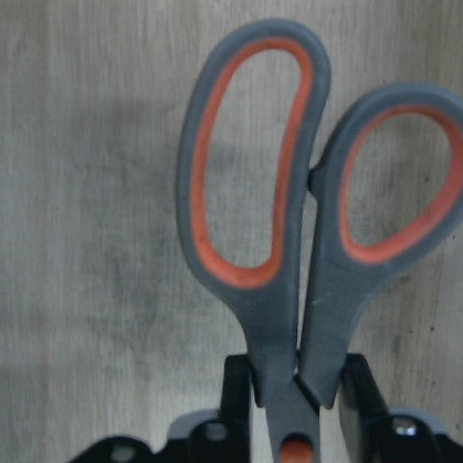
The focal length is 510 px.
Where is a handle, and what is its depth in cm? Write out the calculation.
Position in the image: (260, 294)
Opposite edges: (177, 199), (301, 215)
Size in pixels = √((301 - 177)² + (215 - 199)²) = 125 px
Actual size ≈ 3.1 cm
Depth = focal length × actual size / size in pixels = 510 × 3.1 / 125 = 12.6 cm
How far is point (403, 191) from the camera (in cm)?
20.0
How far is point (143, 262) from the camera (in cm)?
19.4
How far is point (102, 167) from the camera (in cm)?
18.4
